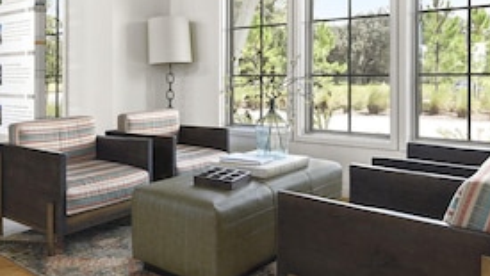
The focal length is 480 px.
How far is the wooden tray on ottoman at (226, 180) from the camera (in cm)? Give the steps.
Edge pixels: (193, 176), (250, 181)
Actual size ~ 31.1 cm
Apparent size = sqrt((250 - 193)**2 + (181 - 176)**2) = 57 px
Distance from the camera = focal length * actual size / apparent size = 480 * 31.1 / 57 = 261.9 cm
